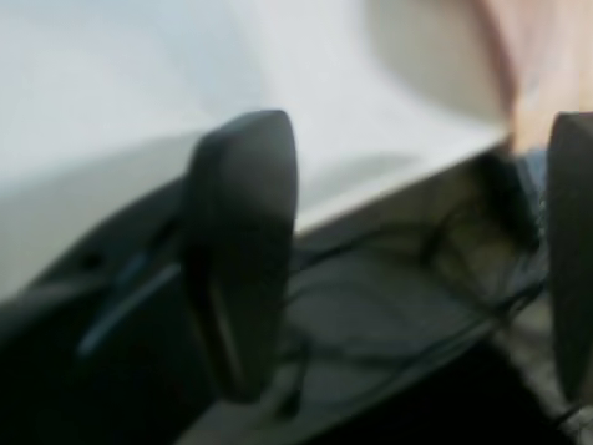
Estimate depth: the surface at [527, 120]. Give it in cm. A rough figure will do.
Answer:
13 centimeters.
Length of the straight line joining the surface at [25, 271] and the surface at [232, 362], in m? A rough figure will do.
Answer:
0.05 meters.
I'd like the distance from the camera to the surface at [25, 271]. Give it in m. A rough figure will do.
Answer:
0.13 meters.
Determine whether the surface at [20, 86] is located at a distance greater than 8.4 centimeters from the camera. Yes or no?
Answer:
Yes.
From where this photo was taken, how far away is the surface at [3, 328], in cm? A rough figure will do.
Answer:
7 centimeters.
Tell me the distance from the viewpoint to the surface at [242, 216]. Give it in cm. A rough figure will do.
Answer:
10 centimeters.
